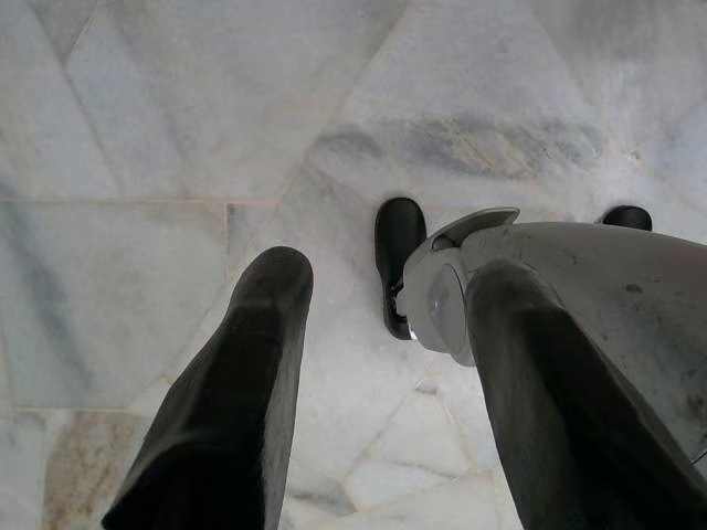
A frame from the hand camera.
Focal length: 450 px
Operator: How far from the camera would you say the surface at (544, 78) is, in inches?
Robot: 23.4 in
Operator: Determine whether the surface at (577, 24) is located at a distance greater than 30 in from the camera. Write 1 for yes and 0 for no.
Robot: 0
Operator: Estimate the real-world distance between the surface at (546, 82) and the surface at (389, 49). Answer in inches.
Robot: 8.5 in
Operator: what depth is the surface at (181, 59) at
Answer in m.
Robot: 0.595 m
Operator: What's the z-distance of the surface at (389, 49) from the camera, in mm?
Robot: 589 mm
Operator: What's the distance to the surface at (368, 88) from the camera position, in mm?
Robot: 598 mm
